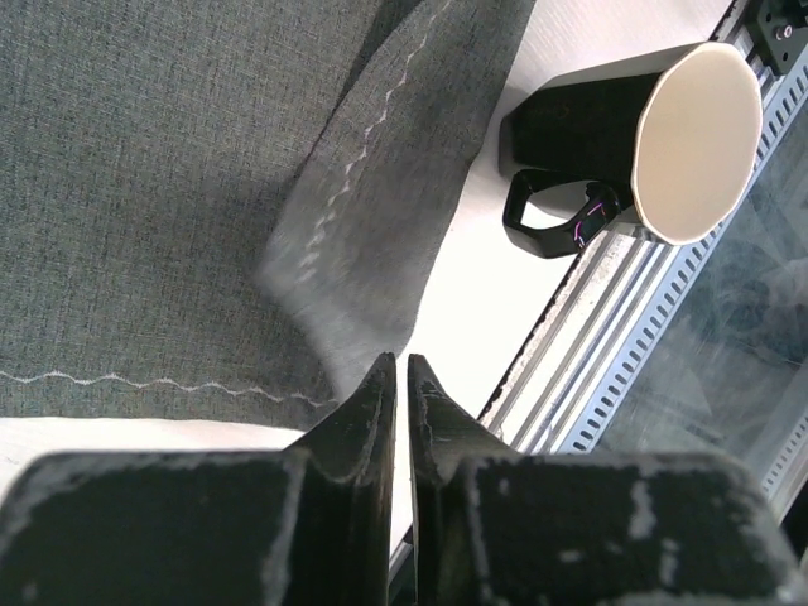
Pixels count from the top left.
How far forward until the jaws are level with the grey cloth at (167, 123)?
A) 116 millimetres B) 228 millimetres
A)

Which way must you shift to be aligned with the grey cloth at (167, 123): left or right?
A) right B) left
B)

